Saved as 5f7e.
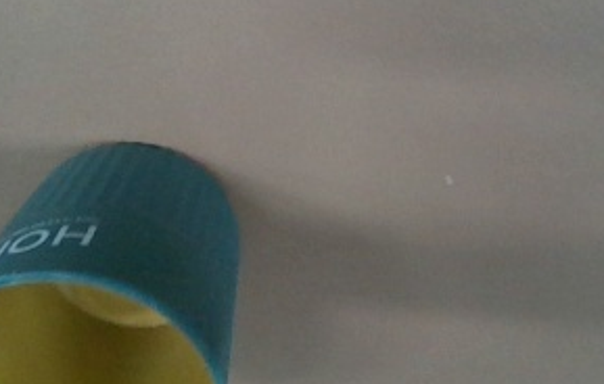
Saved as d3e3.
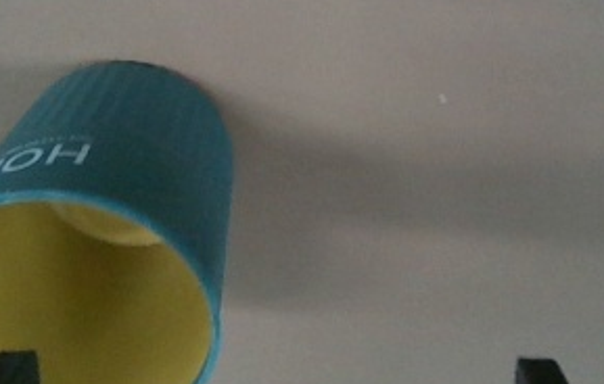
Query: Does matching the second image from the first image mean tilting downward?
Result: yes
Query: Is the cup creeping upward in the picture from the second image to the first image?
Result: no
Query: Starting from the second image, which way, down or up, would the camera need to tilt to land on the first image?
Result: up
